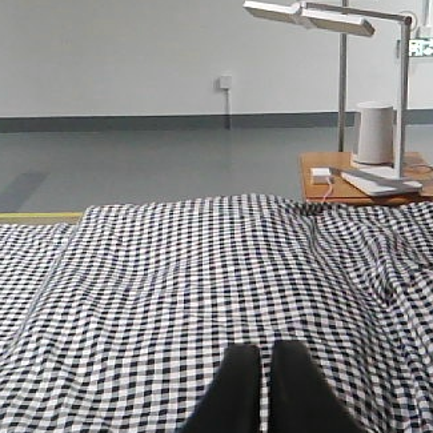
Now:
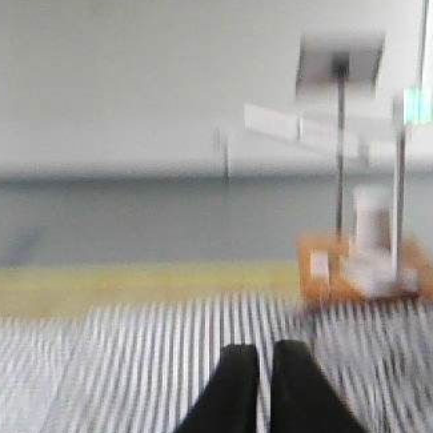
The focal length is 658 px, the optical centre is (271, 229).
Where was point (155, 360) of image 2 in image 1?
[152, 241]
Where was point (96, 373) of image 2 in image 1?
[92, 254]
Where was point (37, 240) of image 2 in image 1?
[38, 184]
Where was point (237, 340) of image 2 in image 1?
[236, 222]
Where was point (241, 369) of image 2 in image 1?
on the gripper
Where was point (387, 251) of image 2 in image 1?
[390, 160]
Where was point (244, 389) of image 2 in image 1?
on the gripper
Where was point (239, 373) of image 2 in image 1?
on the gripper
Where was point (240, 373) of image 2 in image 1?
on the gripper
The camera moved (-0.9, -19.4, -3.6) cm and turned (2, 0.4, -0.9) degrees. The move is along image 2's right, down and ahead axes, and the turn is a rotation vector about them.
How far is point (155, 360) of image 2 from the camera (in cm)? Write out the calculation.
Match in image 1: (152, 241)
Lens distortion: small
With the camera's turn undone = (152, 241) rotated by (-2, -0.4, 0.9) degrees = (147, 262)
Disparity in y = 262 - 360 = -98 px
Pixels from centre = 262 - 229 = 33 px
Depth = (focal length · move down - pixels from centre · move ahead) / disparity = (658 · (-19.4) - 33 · (-3.6)) / (-98) = (-12765.2 - (-118.8)) / (-98) = -12646.4 / (-98) = 129.0 cm
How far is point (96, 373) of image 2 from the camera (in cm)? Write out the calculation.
Match in image 1: (92, 254)
Lens distortion: small
With the camera's turn undone = (92, 254) rotated by (-2, -0.4, 0.9) degrees = (86, 274)
Disparity in y = 274 - 373 = -99 px
Pixels from centre = 274 - 229 = 45 px
Depth = (focal length · move down - pixels from centre · move ahead) / disparity = (658 · (-19.4) - 45 · (-3.6)) / (-99) = (-12765.2 - (-162)) / (-99) = -12603.2 / (-99) = 127.3 cm
